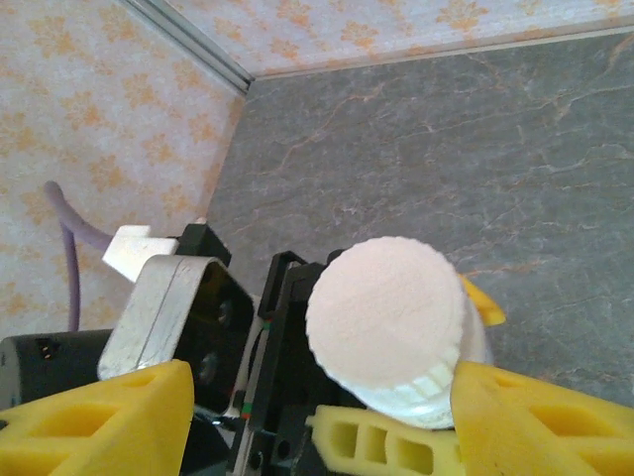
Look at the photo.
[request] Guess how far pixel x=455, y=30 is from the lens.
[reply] 46.9 cm from the camera.
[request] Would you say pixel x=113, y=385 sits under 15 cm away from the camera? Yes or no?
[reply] Yes
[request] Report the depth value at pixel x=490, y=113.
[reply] The camera is 43.2 cm from pixel x=490, y=113.
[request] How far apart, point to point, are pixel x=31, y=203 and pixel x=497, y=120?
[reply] approx 60.5 cm
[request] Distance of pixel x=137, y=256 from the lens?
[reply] Roughly 14.8 cm.
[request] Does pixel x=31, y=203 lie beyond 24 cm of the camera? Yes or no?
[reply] Yes
